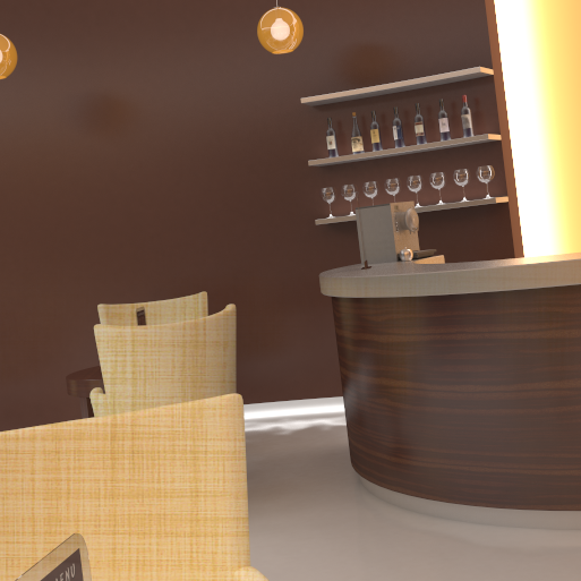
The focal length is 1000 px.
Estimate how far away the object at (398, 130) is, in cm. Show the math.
Edges: (395, 108), (399, 148)
Actual size ≈ 28.4 cm
Size in the image = √((399 − 395)² + (148 − 108)²) = 40 px
Distance from the camera = focal length × actual size ÷ size in the image = 1000 × 28.4 ÷ 40 = 710.0 cm
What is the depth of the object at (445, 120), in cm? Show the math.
Edges: (441, 100), (445, 141)
Actual size ≈ 27.8 cm
Size in the image = √((445 − 441)² + (141 − 100)²) = 41 px
Distance from the camera = focal length × actual size ÷ size in the image = 1000 × 27.8 ÷ 41 = 678.0 cm
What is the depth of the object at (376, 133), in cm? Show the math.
Edges: (371, 111), (377, 151)
Actual size ≈ 28.3 cm
Size in the image = √((377 − 371)² + (151 − 111)²) = 40 px
Distance from the camera = focal length × actual size ÷ size in the image = 1000 × 28.3 ÷ 40 = 707.5 cm
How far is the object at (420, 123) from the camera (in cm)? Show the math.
Edges: (416, 103), (422, 144)
Actual size ≈ 28.9 cm
Size in the image = √((422 − 416)² + (144 − 103)²) = 41 px
Distance from the camera = focal length × actual size ÷ size in the image = 1000 × 28.9 ÷ 41 = 704.9 cm
